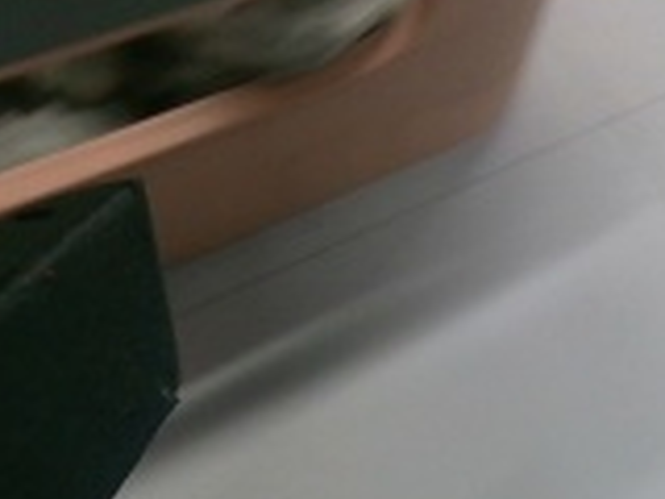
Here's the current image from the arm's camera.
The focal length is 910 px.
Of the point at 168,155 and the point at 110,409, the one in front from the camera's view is the point at 110,409.
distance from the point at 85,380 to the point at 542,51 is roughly seventeen centimetres
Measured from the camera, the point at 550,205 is twenty centimetres away.
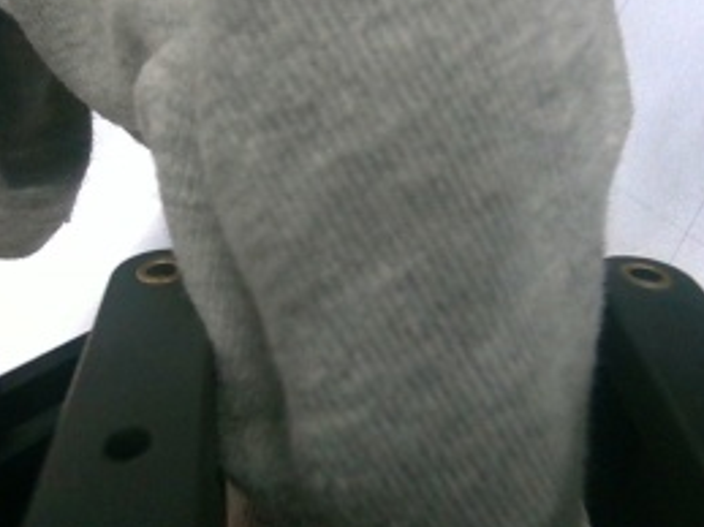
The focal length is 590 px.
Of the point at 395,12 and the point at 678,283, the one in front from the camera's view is the point at 395,12.
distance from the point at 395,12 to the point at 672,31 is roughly thirty-five centimetres
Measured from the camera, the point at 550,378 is six centimetres away.
